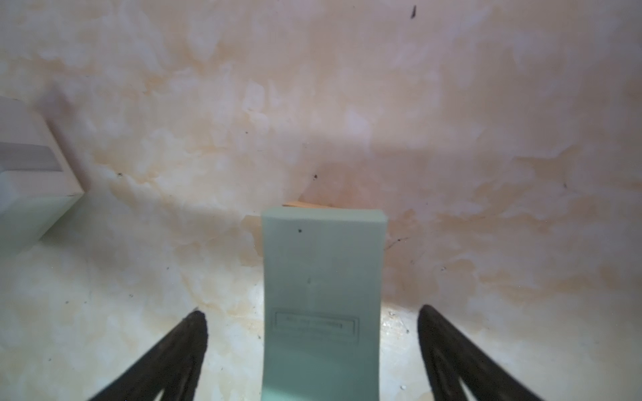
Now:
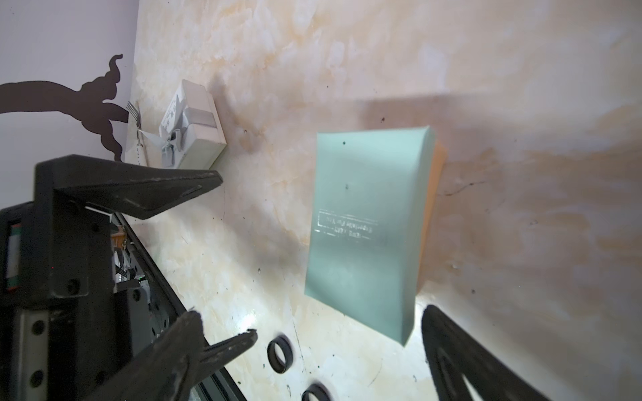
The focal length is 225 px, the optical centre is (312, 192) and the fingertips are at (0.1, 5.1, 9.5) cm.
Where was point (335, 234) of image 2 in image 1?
[299, 335]
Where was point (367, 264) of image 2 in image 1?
[342, 364]
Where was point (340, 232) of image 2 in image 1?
[305, 332]
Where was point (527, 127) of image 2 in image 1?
[433, 193]
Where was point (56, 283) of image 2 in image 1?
out of view
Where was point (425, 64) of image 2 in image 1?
[351, 127]
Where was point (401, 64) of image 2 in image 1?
[328, 122]
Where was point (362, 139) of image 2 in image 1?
[321, 227]
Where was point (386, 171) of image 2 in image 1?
[352, 262]
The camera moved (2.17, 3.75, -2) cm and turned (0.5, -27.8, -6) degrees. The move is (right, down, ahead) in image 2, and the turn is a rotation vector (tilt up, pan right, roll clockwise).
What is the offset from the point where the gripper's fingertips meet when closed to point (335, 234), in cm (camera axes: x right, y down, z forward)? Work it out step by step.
Match in image 1: (299, 335)
Lens distortion: small
Without the rotation = (299, 335) rotated by (-0.5, 27.8, 6) degrees = (397, 353)
Parallax in y = 353 - 234 = 119 px
Pixels from centre = 353 - 192 = 161 px
Depth = (focal length × move down - pixels from centre × move ahead) / parallax = (225 × 3.75 - 161 × (-2)) / 119 = (843.75 - (-322)) / 119 = 1165.75 / 119 = 9.8 cm
Right of the camera = (x - centre x) × depth / focal length = (335 - 312) × 9.8 / 225 = 1.0 cm
Down from the camera = (y - centre y) × depth / focal length = (234 - 192) × 9.8 / 225 = 1.8 cm
Offset = (right, down, depth) - fingertips = (1.0, 1.8, 9.8) - (0.1, 5.1, 9.5) = (0.9, -3.3, 0.3) cm
Between the fingers? no
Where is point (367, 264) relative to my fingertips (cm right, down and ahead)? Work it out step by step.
Match in image 1: (342, 364)
Lens distortion: small
Without the rotation = (342, 364) rotated by (-0.5, 27.8, 6) degrees = (448, 409)
Parallax in y = 409 - 264 = 145 px
Pixels from centre = 409 - 192 = 217 px
Depth = (focal length × move down - pixels from centre × move ahead) / parallax = (225 × 3.75 - 217 × (-2)) / 145 = (843.75 - (-434)) / 145 = 1277.75 / 145 = 8.8 cm
Right of the camera ≈ 2.2 cm
Down from the camera ≈ 2.6 cm
Offset = (right, down, depth) - fingertips = (2.2, 2.6, 8.8) - (0.1, 5.1, 9.5) = (2.1, -2.5, -0.7) cm
Between the fingers? no
